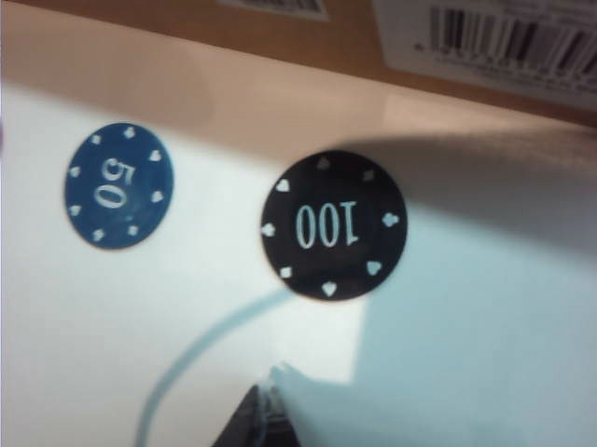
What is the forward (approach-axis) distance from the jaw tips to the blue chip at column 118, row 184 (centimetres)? 5.4 centimetres along the approach axis.
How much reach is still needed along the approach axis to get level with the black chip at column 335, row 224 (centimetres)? Looks like 3.1 centimetres.
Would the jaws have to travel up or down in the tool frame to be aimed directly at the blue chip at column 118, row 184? To aim directly at the blue chip at column 118, row 184, the end effector must shift, in its own frame, up.
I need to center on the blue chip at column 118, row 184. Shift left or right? Easy: left.
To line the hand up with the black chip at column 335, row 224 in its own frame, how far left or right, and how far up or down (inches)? Move the gripper 0.6 inches right and 0.9 inches up.
